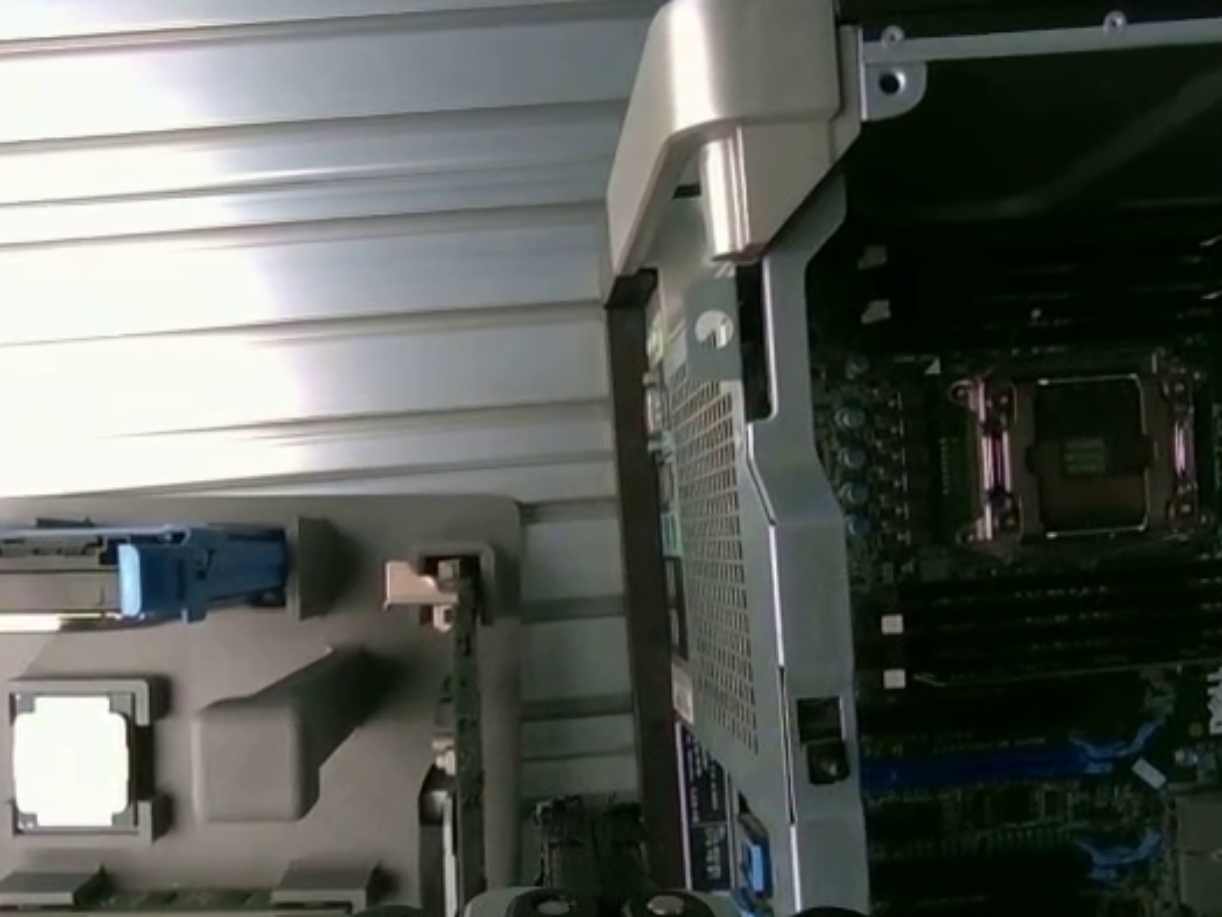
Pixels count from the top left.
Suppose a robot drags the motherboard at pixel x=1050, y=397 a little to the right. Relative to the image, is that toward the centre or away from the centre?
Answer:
away from the centre
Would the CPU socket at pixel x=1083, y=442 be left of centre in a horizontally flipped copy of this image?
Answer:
yes
